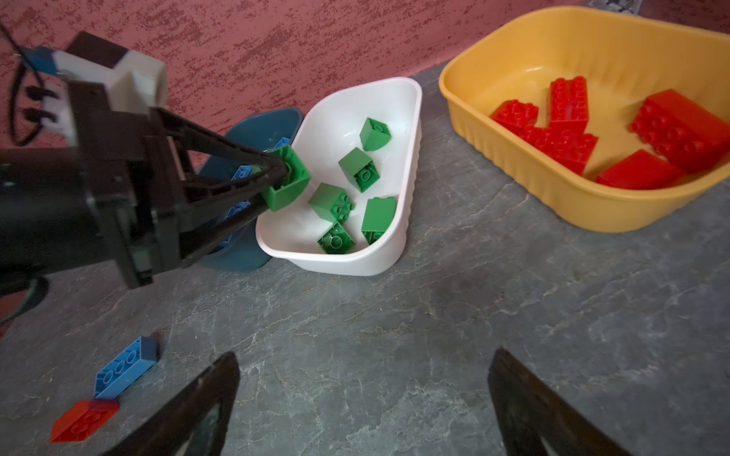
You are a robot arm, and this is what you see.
Query: From the camera, how far is pixel x=246, y=229 (centimetres)?
Result: 27.8
Query: Tell me how far into the scene pixel x=316, y=57 sits, measured from the camera. Answer in centimetres.
Result: 43.6
Query: Tell me the distance between pixel x=246, y=229 and pixel x=238, y=116. Answer in centimetres.
Result: 33.0
Query: Please give distance of pixel x=127, y=379 from pixel x=518, y=168. Answer in centimetres.
Result: 47.8
Query: Depth estimate for pixel x=238, y=116, please. Answer in centimetres.
Result: 50.9
